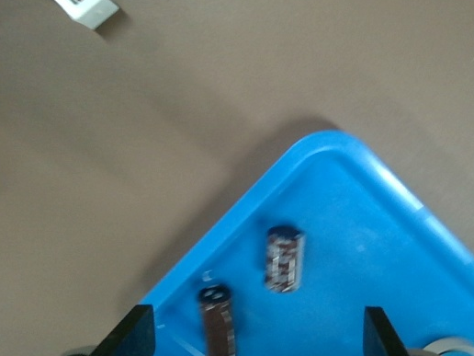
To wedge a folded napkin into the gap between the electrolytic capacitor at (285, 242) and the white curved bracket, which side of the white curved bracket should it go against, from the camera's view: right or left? Right.
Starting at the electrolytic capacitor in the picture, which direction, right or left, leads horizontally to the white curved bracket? Left.
